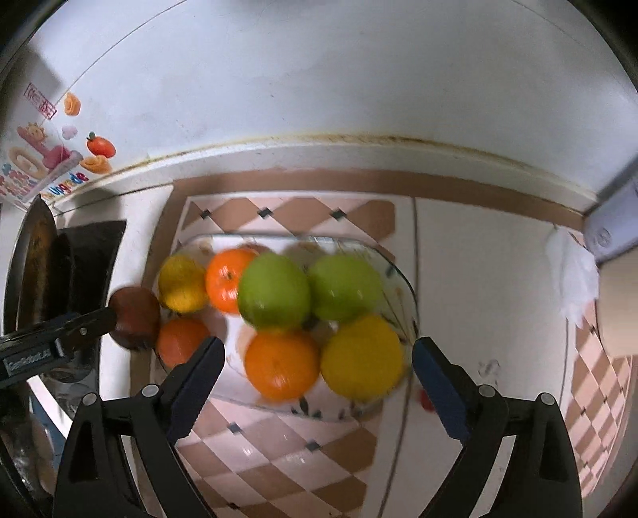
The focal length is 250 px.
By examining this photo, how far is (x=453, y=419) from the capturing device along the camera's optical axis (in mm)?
64

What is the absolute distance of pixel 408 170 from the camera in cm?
25.6

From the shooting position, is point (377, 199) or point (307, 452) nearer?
point (307, 452)

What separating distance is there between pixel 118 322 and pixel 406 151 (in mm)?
328

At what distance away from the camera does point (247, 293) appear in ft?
0.51

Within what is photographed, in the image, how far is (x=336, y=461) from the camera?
18.6 cm

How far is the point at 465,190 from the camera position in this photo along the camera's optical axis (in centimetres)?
24.5

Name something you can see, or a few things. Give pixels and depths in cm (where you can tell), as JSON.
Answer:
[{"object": "glass plate", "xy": [403, 287]}, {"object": "big lemon", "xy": [361, 357], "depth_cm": 15.4}, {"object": "checkered mat", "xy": [287, 446], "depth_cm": 19.6}]

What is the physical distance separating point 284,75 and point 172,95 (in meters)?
0.12

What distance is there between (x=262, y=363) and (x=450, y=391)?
0.13 meters

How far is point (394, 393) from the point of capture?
0.20m

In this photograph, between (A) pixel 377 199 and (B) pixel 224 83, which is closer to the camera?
(B) pixel 224 83

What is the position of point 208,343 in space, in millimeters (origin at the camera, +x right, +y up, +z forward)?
(-48, -32, 97)

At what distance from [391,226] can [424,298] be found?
0.08m

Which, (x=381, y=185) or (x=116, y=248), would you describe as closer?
(x=381, y=185)

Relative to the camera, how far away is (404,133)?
216 millimetres

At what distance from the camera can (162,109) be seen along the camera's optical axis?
187 millimetres

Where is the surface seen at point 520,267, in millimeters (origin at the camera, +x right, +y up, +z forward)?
(232, 4, 212)
